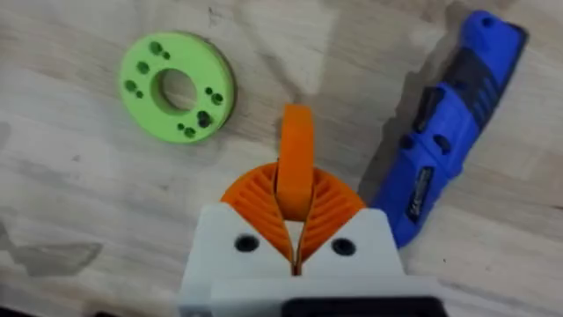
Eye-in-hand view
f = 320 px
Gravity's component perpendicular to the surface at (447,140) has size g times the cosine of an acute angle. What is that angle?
Approx. 12°
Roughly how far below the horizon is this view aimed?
Approx. 65°
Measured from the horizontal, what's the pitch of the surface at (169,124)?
Approx. 1°
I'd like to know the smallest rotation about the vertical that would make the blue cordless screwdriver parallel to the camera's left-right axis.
Approx. 74°
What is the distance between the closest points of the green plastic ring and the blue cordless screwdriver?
Approx. 13.6 cm
